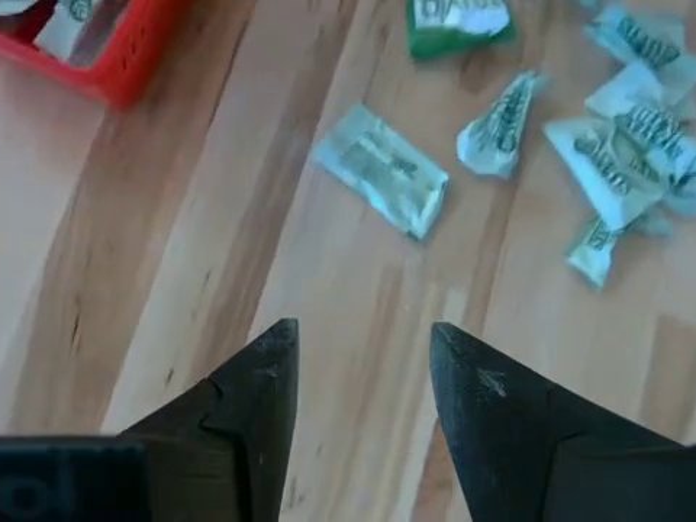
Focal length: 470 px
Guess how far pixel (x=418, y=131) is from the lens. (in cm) From the viewpoint of this photo, pixel (x=418, y=131) is 22.0 centimetres away.
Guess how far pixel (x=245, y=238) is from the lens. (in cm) From the viewpoint of this photo, pixel (x=245, y=238) is 20.0 centimetres away.
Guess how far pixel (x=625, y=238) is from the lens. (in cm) From the viewpoint of this photo, pixel (x=625, y=238) is 23.0 centimetres away.
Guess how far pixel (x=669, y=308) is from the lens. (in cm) From the viewpoint of this photo, pixel (x=669, y=308) is 22.9 centimetres away.
